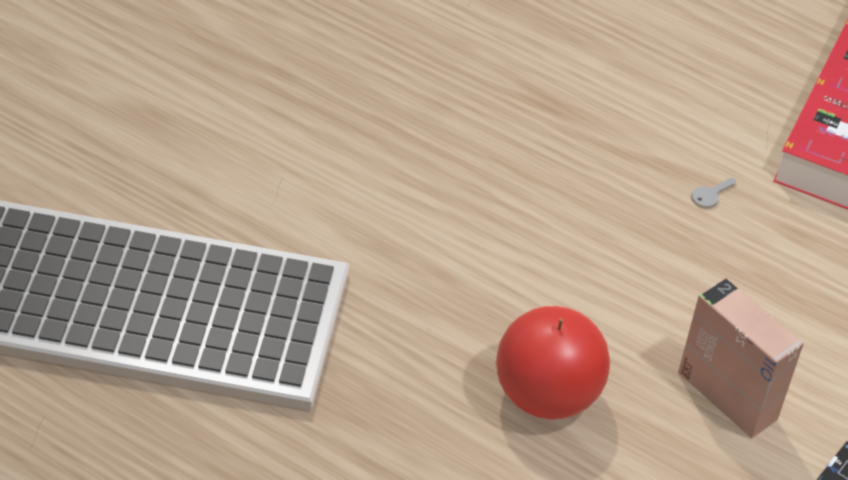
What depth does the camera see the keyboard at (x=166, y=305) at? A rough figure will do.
About 5 feet.

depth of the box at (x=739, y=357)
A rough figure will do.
I'd say 4 feet.

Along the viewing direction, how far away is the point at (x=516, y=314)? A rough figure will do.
Around 5 feet.

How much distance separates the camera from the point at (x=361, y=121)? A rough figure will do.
It's 5 feet away.

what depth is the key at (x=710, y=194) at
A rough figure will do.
About 5 feet.

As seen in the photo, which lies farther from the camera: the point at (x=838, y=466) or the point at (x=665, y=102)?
It's the point at (x=665, y=102).

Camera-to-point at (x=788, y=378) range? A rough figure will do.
Somewhere near 4 feet.

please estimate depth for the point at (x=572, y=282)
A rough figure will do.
Estimated at 5 feet.

